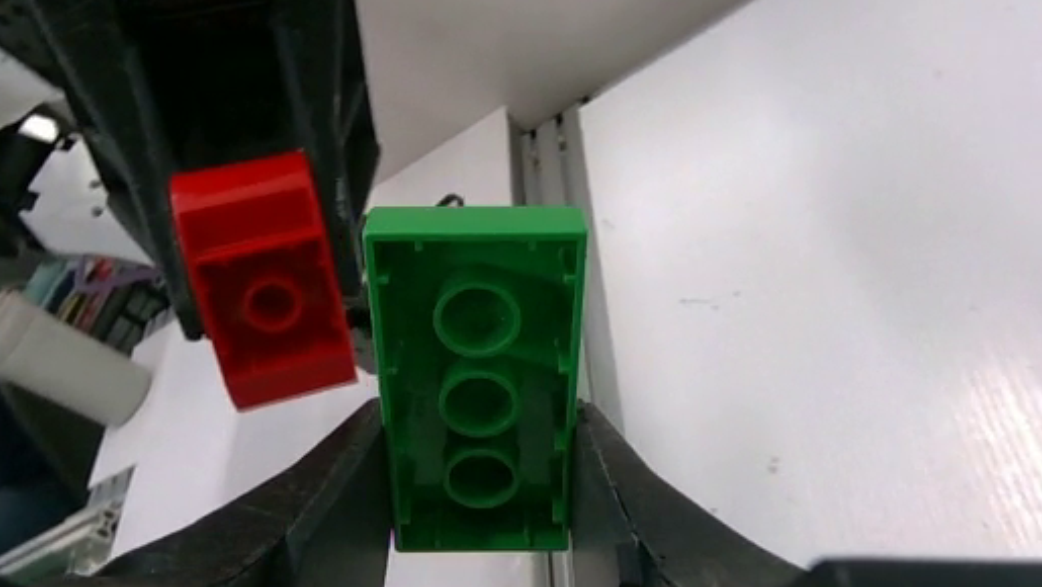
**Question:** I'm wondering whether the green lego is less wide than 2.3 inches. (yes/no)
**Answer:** Yes

